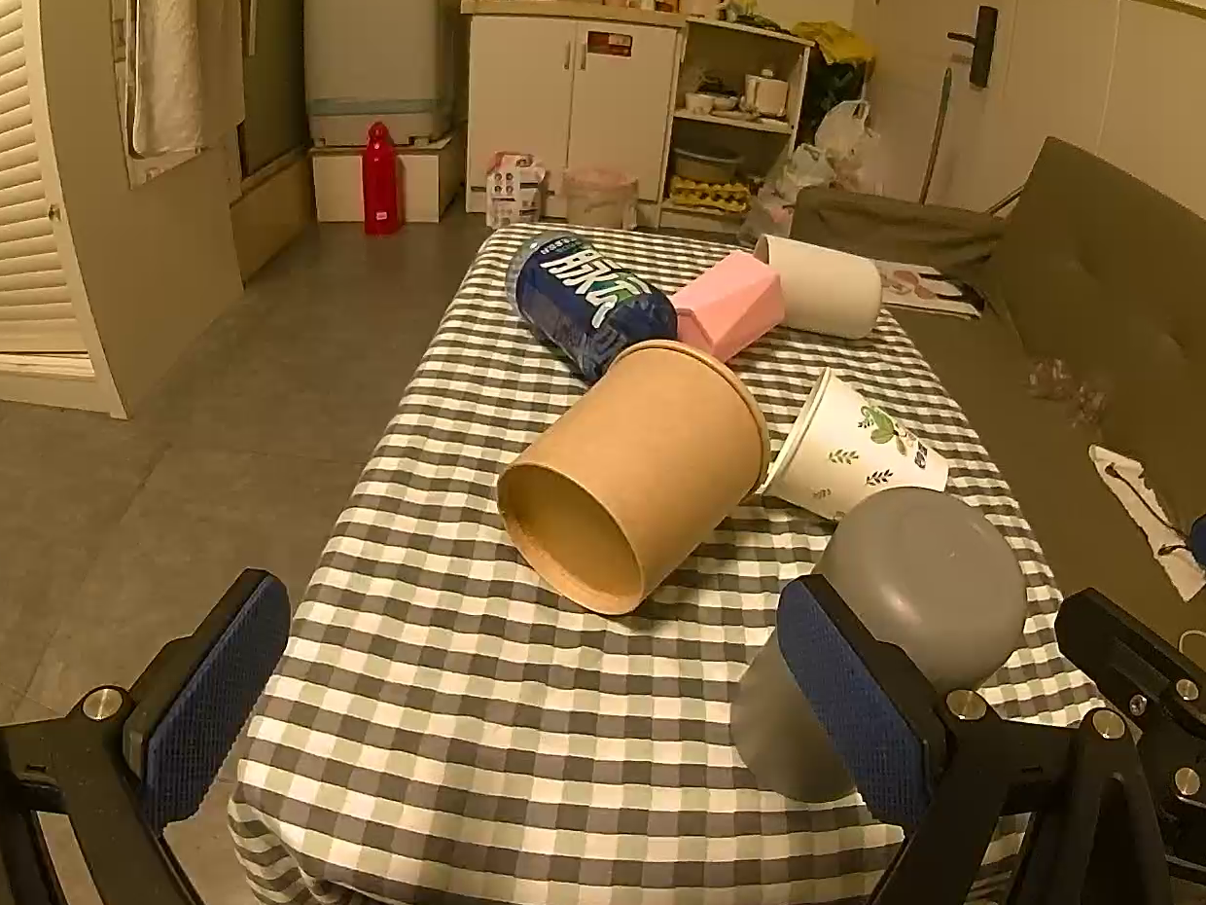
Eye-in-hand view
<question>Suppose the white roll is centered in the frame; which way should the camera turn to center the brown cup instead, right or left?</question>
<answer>left</answer>
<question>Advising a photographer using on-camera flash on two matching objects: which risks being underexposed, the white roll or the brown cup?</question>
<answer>the white roll</answer>
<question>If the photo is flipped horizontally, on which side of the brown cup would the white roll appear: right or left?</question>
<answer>left</answer>
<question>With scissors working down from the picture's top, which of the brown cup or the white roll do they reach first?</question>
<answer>the white roll</answer>
